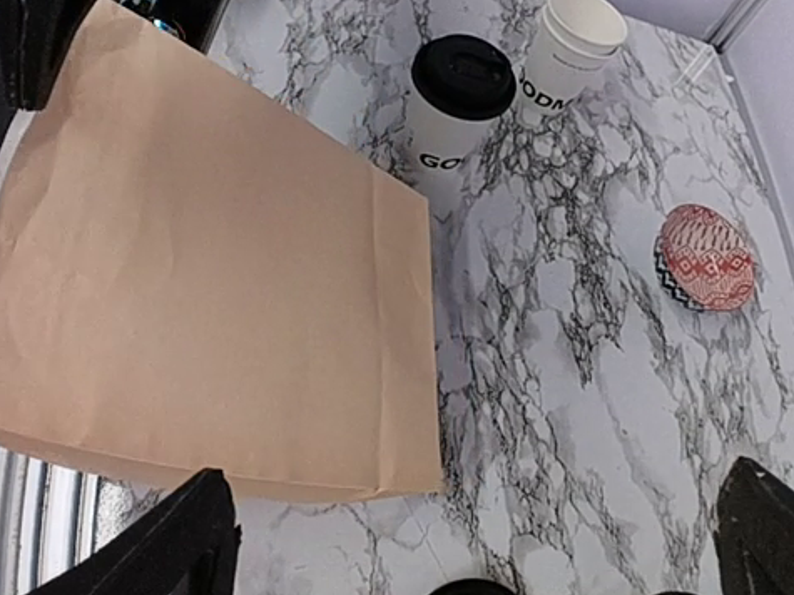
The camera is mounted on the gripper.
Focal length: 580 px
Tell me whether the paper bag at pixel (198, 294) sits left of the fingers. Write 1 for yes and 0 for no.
1
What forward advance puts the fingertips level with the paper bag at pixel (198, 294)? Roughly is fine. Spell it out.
thirteen centimetres
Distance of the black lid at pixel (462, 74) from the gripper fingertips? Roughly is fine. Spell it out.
forty centimetres
